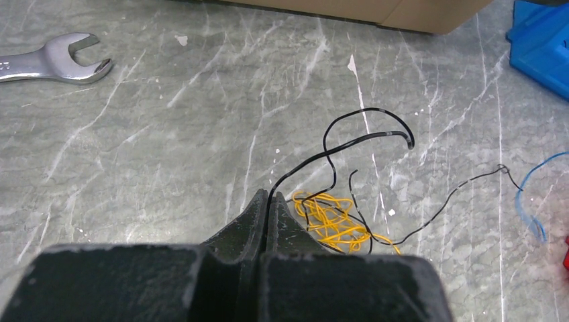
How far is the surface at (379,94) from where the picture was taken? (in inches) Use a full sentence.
The camera is separated from the surface at (379,94) by 12.6 in.
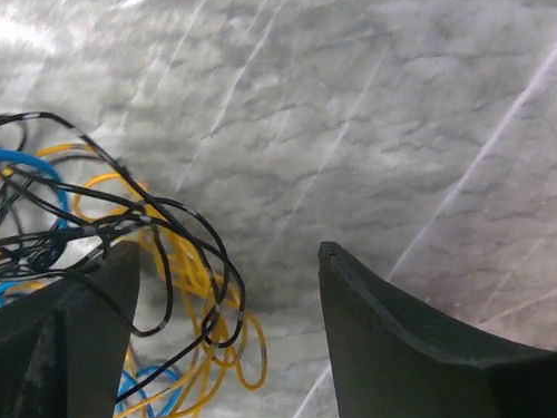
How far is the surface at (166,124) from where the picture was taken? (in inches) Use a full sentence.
The camera is separated from the surface at (166,124) by 5.5 in.
